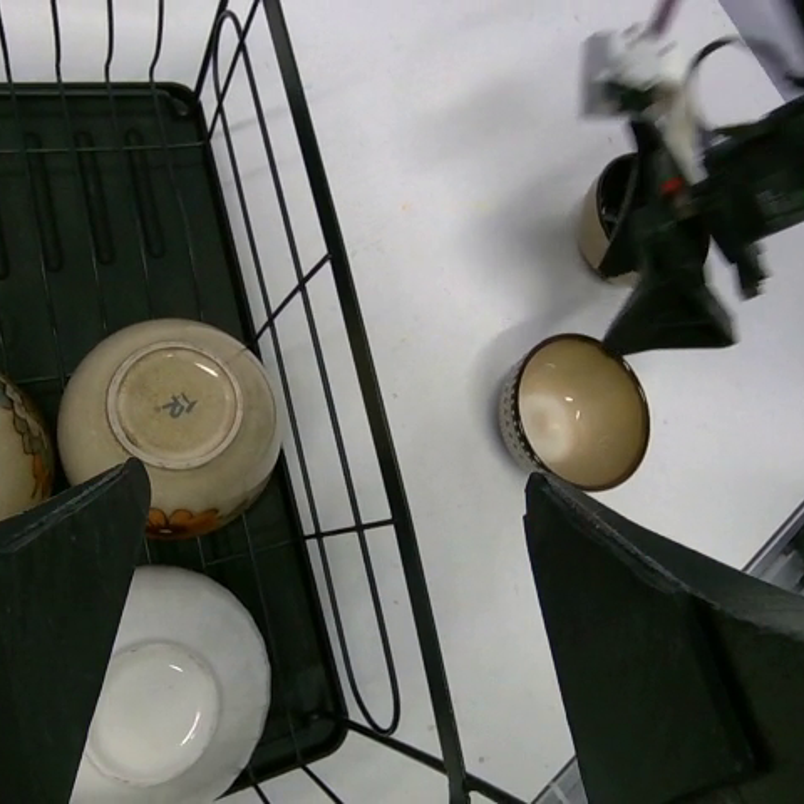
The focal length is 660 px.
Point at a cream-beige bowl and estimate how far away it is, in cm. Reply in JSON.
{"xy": [171, 394], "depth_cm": 29.9}
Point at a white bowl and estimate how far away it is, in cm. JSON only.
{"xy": [180, 719], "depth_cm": 26.6}
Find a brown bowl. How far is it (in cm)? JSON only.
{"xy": [573, 411], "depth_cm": 50.1}
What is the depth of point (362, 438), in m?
0.46
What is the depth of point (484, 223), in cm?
53.4
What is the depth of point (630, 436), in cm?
47.2
